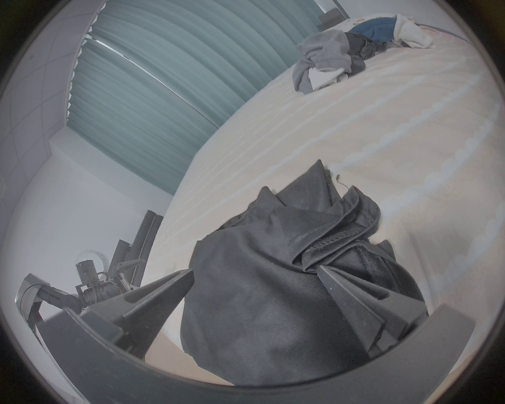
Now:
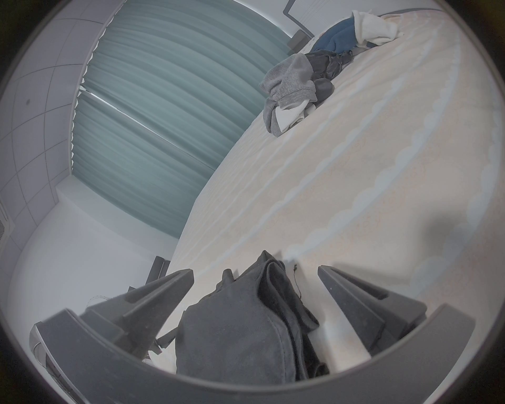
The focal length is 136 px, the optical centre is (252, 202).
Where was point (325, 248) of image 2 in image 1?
[361, 164]
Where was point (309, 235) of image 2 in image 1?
[347, 156]
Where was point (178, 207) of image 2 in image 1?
[175, 161]
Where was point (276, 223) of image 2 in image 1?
[313, 152]
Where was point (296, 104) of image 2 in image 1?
[332, 69]
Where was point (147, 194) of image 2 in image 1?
[145, 146]
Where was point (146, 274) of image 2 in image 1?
[136, 228]
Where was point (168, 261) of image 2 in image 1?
[160, 217]
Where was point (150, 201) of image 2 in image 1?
[146, 154]
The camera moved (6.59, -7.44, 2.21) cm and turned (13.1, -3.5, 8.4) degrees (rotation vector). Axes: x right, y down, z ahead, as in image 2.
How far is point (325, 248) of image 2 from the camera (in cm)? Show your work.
Same point in image 1: (361, 164)
Lens distortion: too large to triangulate
Depth ≈ 10.9 cm
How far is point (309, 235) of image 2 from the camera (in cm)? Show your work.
Same point in image 1: (347, 156)
Lens distortion: too large to triangulate
Depth ≈ 12.9 cm
